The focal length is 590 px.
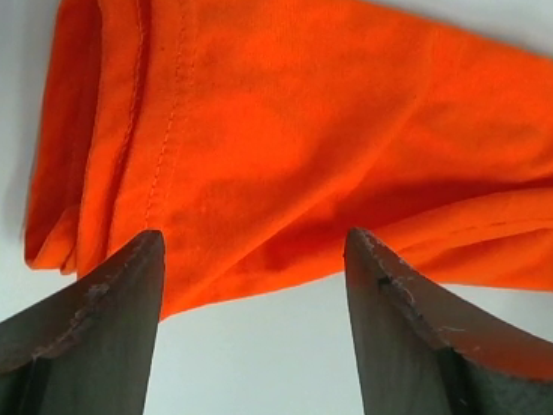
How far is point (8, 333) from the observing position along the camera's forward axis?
0.274ft

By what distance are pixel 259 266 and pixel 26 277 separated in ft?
0.307

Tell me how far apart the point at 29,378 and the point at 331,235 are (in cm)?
21.5

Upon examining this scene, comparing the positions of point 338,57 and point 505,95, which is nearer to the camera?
point 338,57

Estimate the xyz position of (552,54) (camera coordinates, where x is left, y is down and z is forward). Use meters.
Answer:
(-0.158, -0.088, 0.335)

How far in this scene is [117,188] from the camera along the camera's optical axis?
0.186 meters

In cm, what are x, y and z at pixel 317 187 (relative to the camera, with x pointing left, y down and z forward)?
(-1.7, -0.8, 23.9)

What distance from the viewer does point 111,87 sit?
175 millimetres

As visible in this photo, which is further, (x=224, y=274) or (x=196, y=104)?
(x=224, y=274)

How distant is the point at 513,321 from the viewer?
1.470 ft

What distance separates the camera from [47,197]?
0.202 metres

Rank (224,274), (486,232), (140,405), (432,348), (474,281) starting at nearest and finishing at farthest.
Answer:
(432,348) < (140,405) < (224,274) < (486,232) < (474,281)

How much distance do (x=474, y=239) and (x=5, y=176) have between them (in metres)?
0.242

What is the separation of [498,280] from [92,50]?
12.12 inches

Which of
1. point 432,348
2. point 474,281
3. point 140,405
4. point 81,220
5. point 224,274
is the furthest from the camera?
point 474,281

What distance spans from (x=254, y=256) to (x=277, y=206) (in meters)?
0.033

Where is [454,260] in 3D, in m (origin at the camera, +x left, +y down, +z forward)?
(-0.104, 0.031, 0.349)

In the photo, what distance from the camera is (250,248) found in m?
0.221

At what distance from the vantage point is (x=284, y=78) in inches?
8.83

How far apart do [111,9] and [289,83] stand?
0.253 feet

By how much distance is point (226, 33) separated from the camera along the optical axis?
7.87 inches

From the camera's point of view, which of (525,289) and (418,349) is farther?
(525,289)

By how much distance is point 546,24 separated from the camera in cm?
32.1
